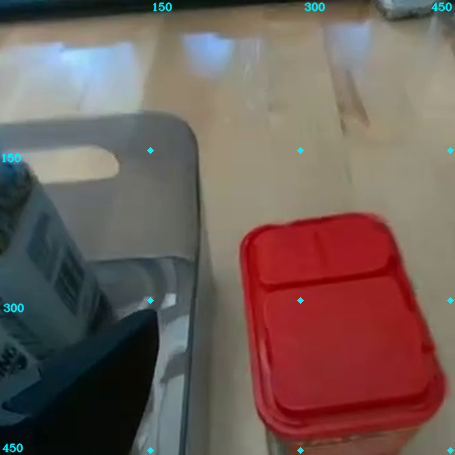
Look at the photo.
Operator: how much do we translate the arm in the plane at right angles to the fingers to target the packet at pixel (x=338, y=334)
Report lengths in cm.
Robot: 1.0 centimetres to the right and 0.2 centimetres down to line up with the packet at pixel (x=338, y=334).
